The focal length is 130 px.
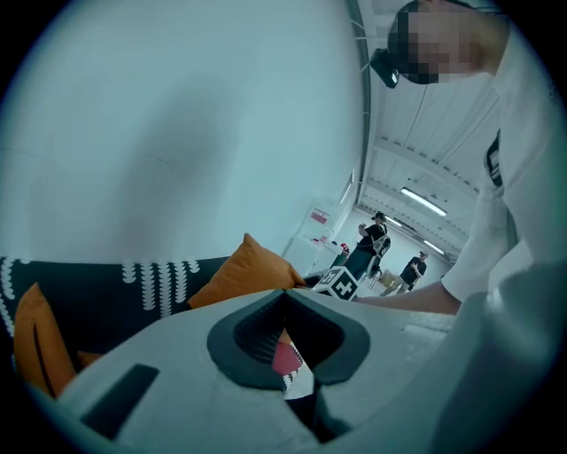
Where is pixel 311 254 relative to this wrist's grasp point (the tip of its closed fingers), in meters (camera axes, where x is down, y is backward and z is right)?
(0.231, -1.143, 0.258)

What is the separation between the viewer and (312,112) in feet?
2.301

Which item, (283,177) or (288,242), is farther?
(288,242)

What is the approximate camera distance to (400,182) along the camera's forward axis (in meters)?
2.671

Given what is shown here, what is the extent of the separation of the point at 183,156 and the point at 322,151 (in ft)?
3.456

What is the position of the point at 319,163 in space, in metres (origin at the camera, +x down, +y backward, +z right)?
(-0.540, -1.107, 0.316)

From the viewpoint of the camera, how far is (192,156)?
360mm

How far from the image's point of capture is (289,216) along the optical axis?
1109 millimetres

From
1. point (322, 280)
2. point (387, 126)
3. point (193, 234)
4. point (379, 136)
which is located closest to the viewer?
point (322, 280)

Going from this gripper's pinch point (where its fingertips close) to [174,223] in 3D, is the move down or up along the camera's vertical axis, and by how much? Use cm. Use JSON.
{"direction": "up", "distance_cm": 5.9}

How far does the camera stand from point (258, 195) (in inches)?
27.74

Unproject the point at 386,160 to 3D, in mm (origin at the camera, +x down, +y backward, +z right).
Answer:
(-1382, -2329, 2237)

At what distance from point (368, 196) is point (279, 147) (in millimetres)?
5323

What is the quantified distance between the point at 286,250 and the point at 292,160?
0.892 meters

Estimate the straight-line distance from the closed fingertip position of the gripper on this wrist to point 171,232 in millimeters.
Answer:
516

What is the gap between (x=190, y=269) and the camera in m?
0.494

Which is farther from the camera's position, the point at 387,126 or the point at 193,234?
the point at 387,126

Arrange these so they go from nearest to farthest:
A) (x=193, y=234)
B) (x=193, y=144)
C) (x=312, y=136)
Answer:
(x=193, y=144)
(x=193, y=234)
(x=312, y=136)

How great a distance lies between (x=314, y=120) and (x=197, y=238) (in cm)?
99.7

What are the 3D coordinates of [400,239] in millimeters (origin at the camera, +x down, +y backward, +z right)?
(666, -4699, 5015)

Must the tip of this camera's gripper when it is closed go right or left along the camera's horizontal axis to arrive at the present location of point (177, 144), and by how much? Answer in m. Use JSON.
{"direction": "left", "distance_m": 0.327}

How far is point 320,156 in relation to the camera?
1056 millimetres

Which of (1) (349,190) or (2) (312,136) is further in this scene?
(1) (349,190)

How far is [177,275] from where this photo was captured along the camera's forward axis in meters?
0.434

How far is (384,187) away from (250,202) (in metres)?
4.331

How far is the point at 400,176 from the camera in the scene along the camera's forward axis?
8.064ft

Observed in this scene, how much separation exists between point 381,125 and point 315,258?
7.597 ft
